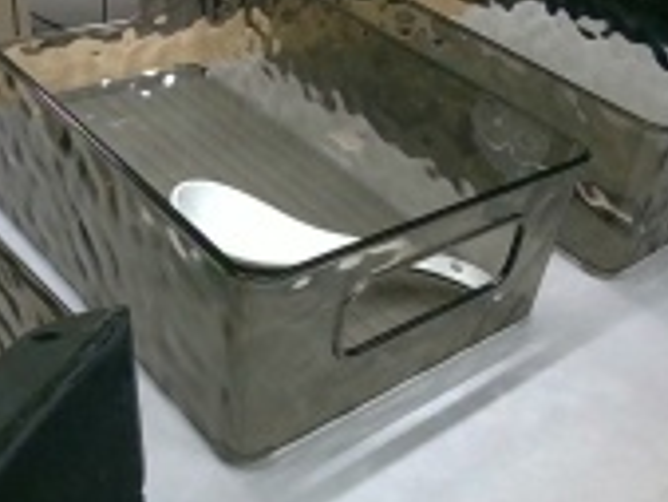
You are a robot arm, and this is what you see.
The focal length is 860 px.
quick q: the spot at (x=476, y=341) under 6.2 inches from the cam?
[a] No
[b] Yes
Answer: a
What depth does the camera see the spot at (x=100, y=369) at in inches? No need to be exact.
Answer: 4 inches
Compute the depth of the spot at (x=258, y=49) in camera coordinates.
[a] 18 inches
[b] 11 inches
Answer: a
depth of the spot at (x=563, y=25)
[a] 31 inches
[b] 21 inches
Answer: b
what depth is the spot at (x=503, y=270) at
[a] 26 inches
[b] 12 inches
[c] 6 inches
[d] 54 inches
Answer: b
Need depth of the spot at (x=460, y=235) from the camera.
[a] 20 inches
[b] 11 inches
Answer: b
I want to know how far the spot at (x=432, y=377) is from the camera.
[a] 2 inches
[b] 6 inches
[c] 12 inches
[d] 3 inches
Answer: c
